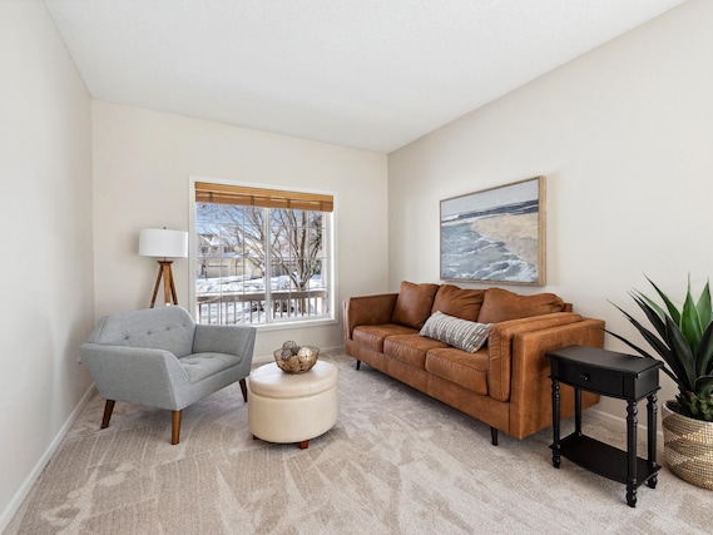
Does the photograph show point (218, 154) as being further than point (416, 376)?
Yes

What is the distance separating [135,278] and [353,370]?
92.1 inches

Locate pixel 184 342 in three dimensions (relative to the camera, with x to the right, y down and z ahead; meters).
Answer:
(-1.41, 0.62, 2.94)

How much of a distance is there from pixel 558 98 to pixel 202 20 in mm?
2616

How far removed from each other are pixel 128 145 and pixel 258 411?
291 cm

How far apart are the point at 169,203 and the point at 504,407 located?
3537 millimetres

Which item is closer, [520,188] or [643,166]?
[643,166]

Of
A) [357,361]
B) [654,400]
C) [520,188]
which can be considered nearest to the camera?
[654,400]

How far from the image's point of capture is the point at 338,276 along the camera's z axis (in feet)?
14.8

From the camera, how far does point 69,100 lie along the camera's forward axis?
2690 millimetres

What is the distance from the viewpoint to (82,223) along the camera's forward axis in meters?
2.97

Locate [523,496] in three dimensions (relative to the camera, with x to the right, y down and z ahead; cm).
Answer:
(82, 112, 168)

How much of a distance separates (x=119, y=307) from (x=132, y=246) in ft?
1.97

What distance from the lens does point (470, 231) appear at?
3.43 m

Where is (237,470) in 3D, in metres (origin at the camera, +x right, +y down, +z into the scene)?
(-0.65, 1.12, 1.96)

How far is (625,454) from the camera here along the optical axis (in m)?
1.87

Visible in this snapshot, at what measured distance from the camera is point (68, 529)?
5.12 feet

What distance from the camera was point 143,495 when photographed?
69.8 inches

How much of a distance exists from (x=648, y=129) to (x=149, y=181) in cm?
417

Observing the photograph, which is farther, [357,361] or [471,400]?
[357,361]

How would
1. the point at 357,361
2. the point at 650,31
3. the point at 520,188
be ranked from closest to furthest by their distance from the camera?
the point at 650,31 < the point at 520,188 < the point at 357,361

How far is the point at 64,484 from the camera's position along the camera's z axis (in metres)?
1.88

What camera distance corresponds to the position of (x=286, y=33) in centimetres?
235
